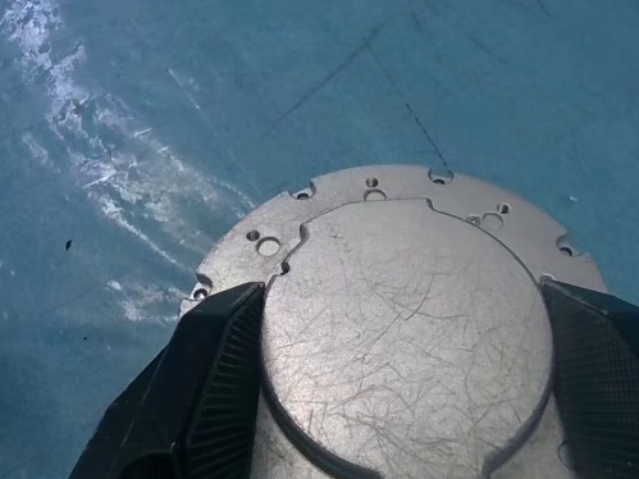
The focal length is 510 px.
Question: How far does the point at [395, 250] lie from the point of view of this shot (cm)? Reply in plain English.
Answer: 10.5 centimeters.

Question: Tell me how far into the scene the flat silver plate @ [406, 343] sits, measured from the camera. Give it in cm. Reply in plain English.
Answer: Estimated at 9.2 centimeters.

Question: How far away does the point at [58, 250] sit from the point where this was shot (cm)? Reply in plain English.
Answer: Depth: 15.9 centimeters.

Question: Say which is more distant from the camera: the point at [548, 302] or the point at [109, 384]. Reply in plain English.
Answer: I'd go with the point at [109, 384].

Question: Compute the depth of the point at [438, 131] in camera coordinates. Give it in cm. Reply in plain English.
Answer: About 18.4 centimeters.

